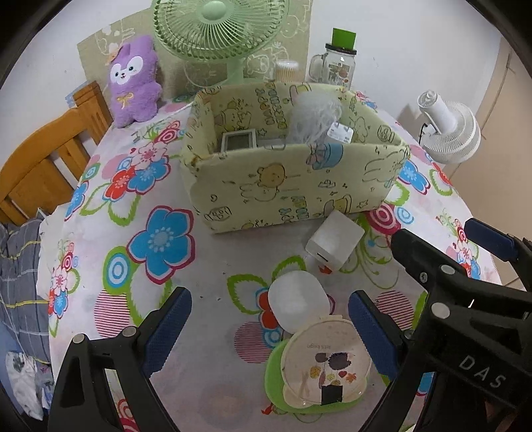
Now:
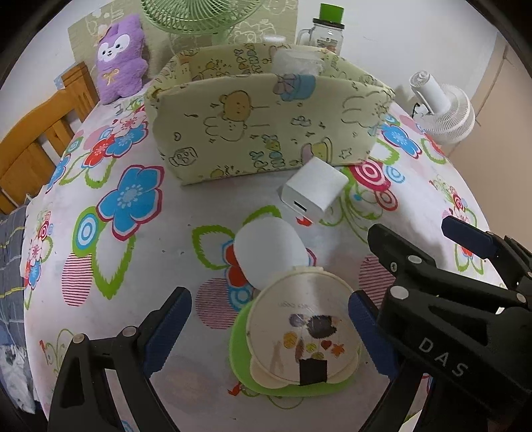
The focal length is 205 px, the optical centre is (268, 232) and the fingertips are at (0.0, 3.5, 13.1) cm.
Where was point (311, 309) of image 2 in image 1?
[332, 348]
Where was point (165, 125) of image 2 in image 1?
[203, 189]
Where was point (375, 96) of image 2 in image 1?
[394, 156]
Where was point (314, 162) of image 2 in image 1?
[335, 215]
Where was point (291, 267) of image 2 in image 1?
[317, 316]
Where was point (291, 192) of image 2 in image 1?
[315, 246]
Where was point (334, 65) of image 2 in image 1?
[353, 108]
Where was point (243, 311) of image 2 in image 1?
[276, 349]
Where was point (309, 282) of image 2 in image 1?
[330, 328]
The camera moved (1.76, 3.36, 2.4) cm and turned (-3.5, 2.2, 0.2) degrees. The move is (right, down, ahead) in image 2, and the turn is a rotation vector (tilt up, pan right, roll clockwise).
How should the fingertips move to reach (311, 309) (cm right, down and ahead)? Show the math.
In image 1: (332, 348)
Lens distortion: too large to triangulate
Estimated depth: about 11.3 cm
Right of the camera: about 2.5 cm
Down from the camera: about 4.6 cm
Offset = (right, down, depth) - fingertips = (2.5, 4.6, 11.3) - (0.0, 3.5, 13.1) = (2.5, 1.1, -1.8) cm
Would the fingertips close on that exact spot? maybe
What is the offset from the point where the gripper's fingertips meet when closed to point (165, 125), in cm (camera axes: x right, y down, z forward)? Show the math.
In image 1: (203, 189)
Lens distortion: too large to triangulate
Estimated depth: about 11.2 cm
Right of the camera: about -7.0 cm
Down from the camera: about -7.3 cm
Offset = (right, down, depth) - fingertips = (-7.0, -7.3, 11.2) - (0.0, 3.5, 13.1) = (-7.0, -10.8, -1.9) cm
Would the fingertips close on that exact spot? no
